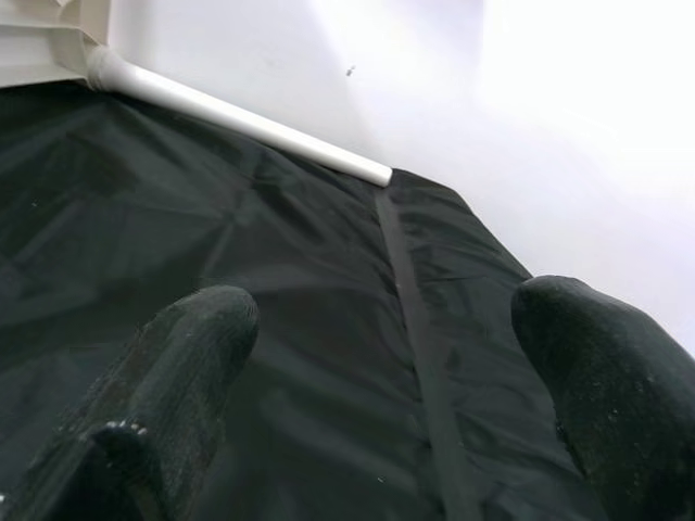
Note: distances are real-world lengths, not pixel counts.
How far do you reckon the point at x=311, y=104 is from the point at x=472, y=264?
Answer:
28.3 centimetres
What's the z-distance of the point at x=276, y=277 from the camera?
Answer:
24.5 centimetres
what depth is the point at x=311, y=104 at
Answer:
51.4 centimetres
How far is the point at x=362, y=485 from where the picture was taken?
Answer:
14.8 centimetres
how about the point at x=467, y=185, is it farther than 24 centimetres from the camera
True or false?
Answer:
true
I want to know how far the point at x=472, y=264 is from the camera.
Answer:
35.5 centimetres
